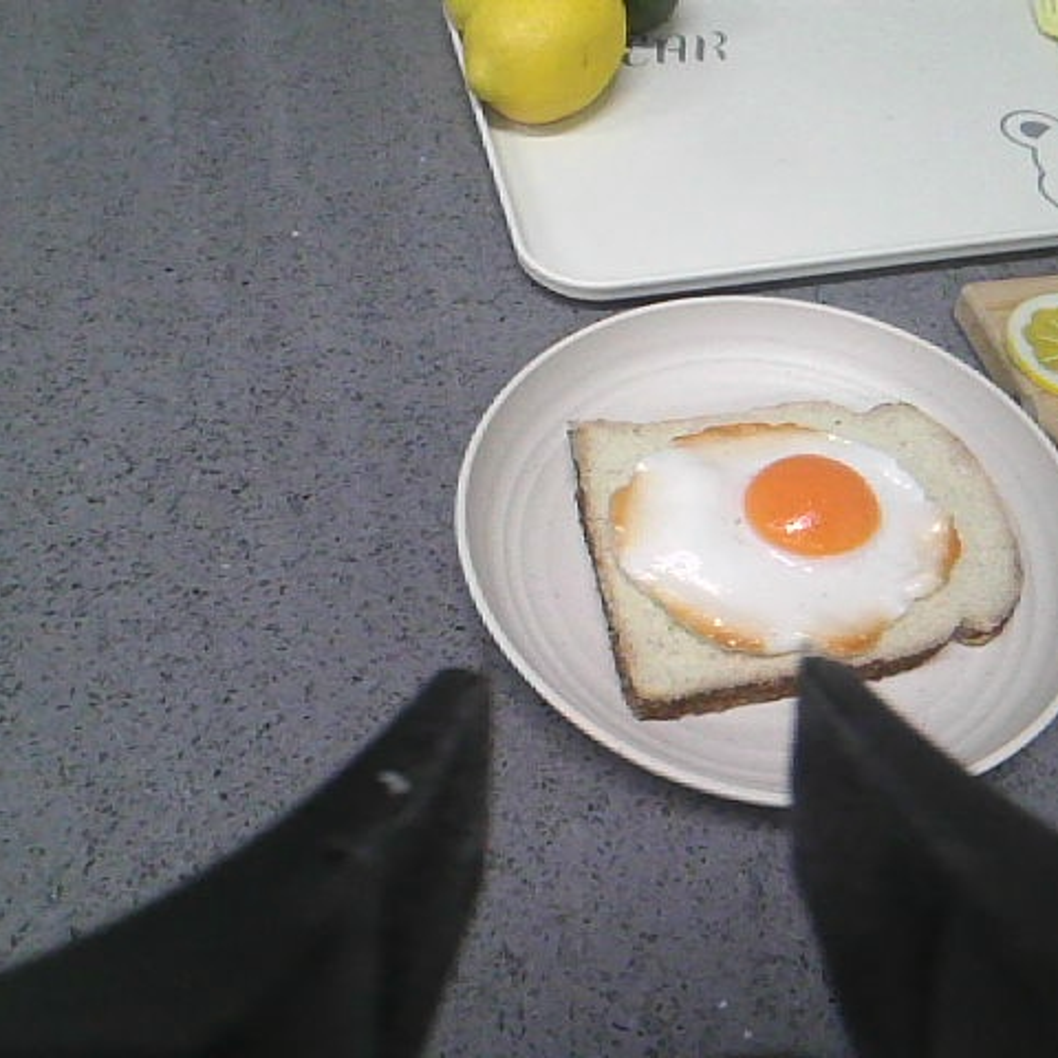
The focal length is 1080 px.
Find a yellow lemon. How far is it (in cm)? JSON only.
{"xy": [541, 56], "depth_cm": 47.6}
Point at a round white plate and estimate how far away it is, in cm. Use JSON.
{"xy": [699, 353], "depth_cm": 40.1}
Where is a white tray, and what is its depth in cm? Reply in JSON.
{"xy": [805, 137], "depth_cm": 52.2}
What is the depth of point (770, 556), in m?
0.323
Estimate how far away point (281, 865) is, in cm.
7.8
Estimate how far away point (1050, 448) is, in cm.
35.5
